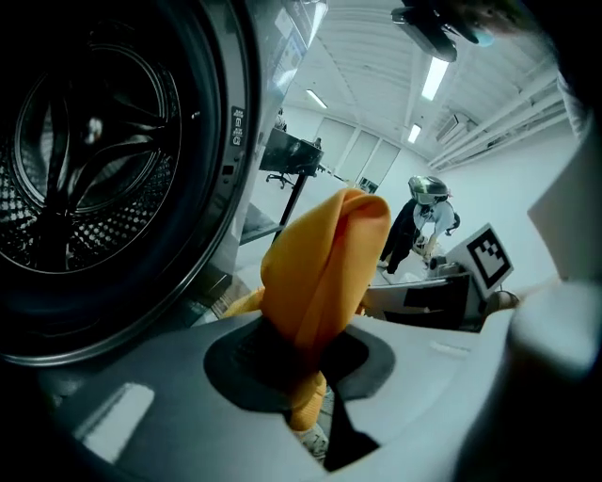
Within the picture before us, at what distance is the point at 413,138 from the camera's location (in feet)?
8.503

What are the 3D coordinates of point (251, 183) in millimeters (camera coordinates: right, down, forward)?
(-94, -116, 275)

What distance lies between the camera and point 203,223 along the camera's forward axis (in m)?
0.219

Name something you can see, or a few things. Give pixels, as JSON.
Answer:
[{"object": "orange garment", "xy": [324, 274]}]

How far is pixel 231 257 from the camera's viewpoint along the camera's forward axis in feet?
1.251

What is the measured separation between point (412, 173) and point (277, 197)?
4.323m

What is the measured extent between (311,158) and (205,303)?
739 mm

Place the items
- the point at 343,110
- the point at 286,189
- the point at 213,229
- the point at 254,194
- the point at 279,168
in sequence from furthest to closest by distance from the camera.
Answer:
1. the point at 343,110
2. the point at 286,189
3. the point at 254,194
4. the point at 279,168
5. the point at 213,229

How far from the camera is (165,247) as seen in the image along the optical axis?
0.571ft

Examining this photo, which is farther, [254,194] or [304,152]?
[254,194]

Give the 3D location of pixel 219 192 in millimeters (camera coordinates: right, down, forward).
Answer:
(-128, -77, 213)

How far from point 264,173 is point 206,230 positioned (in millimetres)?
3103

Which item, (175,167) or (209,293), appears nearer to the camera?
(175,167)

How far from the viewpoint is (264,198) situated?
7.107 ft

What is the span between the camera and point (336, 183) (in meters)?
2.745

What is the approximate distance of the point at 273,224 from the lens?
89.2 centimetres

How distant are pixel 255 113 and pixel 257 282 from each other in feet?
3.020

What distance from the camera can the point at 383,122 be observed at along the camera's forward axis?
2995 millimetres
